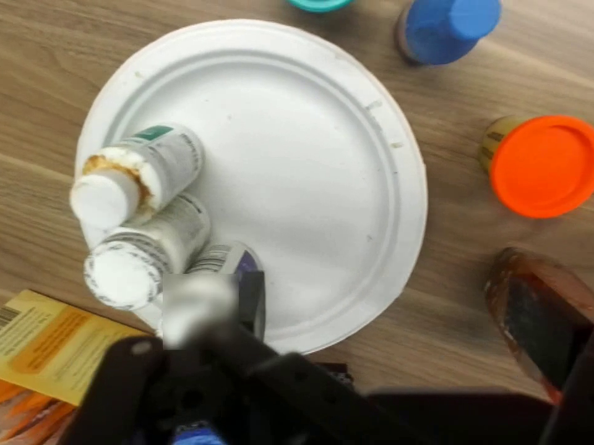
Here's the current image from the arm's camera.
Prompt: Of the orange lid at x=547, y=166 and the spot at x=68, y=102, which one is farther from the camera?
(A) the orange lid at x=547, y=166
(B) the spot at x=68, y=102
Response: B

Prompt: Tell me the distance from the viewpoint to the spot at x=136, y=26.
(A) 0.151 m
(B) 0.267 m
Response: B

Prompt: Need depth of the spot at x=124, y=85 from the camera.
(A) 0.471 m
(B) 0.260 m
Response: B

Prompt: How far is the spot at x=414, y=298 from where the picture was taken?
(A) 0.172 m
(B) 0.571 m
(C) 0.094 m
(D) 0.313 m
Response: D

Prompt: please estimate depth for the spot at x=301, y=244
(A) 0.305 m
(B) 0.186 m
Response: A

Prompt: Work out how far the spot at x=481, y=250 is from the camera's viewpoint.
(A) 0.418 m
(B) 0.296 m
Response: B

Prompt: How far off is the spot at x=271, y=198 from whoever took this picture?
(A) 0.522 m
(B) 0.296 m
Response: B

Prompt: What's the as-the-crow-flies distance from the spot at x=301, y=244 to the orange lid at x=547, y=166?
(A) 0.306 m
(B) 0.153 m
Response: B

